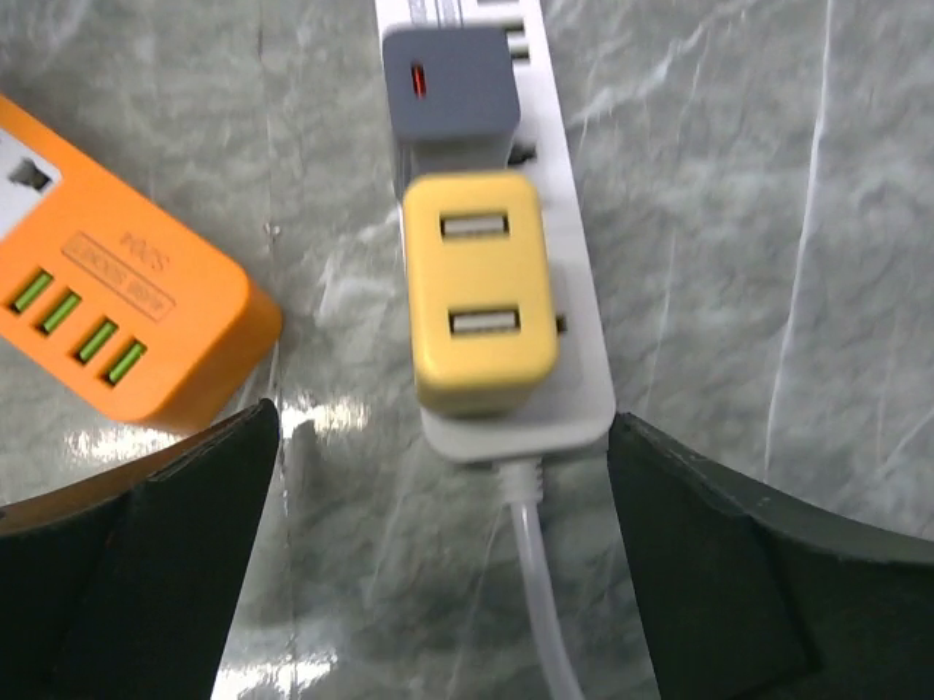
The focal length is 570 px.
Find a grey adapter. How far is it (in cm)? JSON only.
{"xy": [453, 91], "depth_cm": 12.2}
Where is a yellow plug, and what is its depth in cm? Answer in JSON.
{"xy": [482, 309], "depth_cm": 10.0}
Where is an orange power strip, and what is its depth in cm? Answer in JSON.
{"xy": [143, 320], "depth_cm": 14.2}
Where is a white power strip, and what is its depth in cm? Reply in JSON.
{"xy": [569, 411], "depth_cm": 14.2}
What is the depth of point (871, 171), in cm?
19.6
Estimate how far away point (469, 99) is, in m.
0.122
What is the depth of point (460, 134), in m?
0.120
